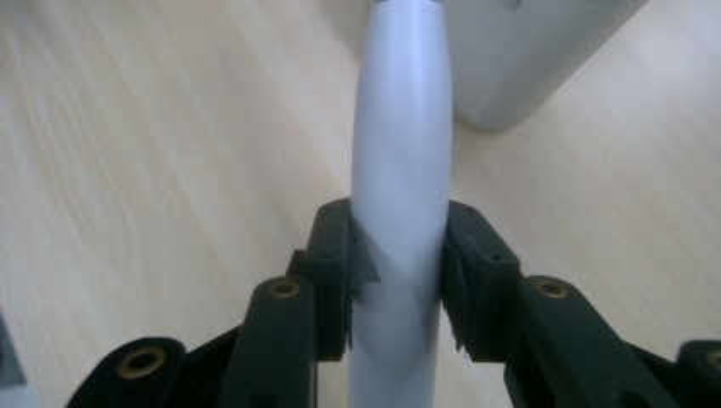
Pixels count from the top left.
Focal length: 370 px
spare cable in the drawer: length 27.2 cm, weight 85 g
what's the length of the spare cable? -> 27.2 cm
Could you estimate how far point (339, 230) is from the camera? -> Roughly 0.085 m.
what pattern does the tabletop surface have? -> light wood grain
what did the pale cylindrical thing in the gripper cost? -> Can't tell its price from the photo.
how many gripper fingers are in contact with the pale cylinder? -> two
